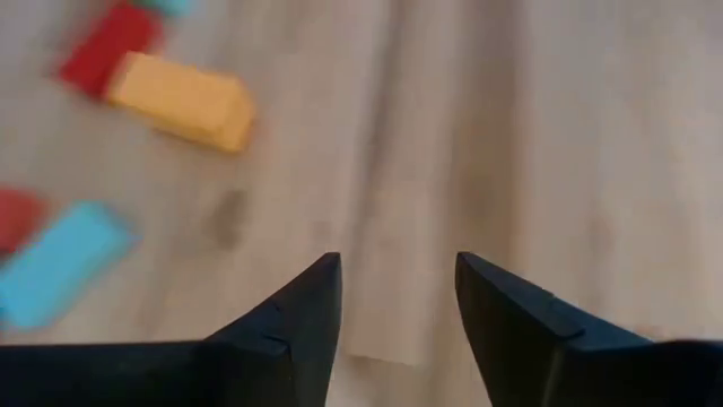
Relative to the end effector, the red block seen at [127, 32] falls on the left.
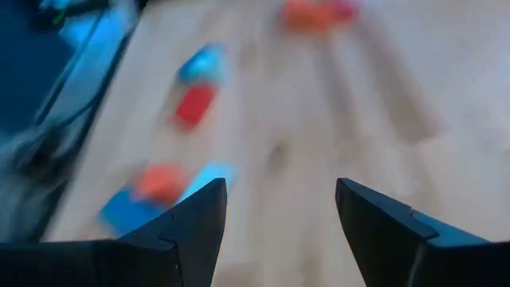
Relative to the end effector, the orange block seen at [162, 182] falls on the left.
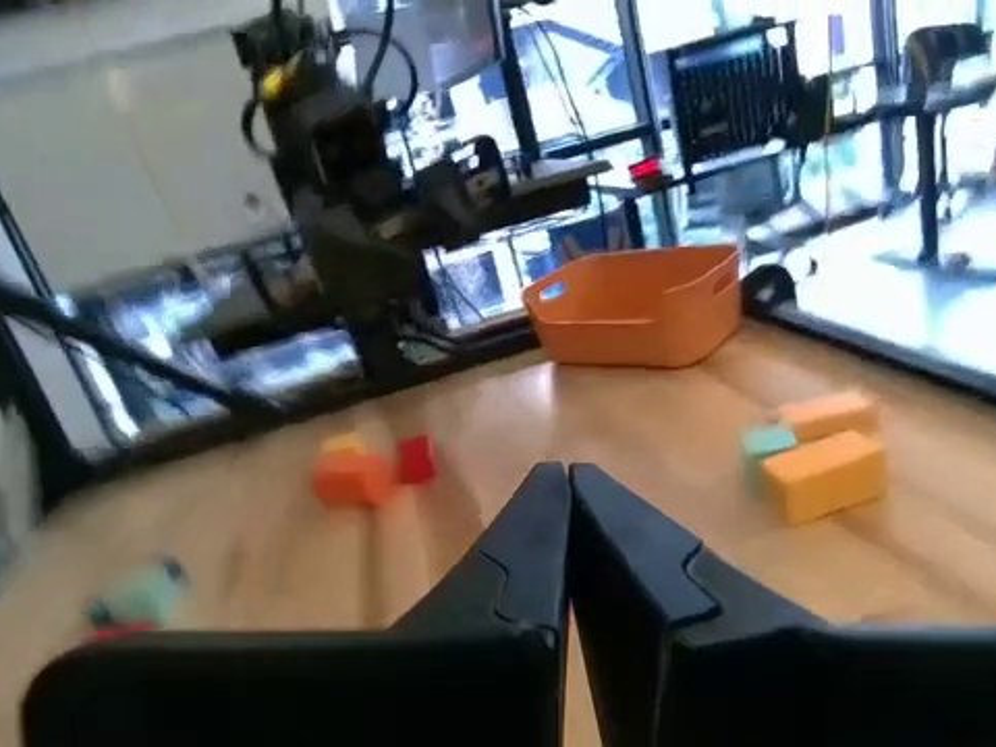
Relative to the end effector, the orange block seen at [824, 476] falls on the right.
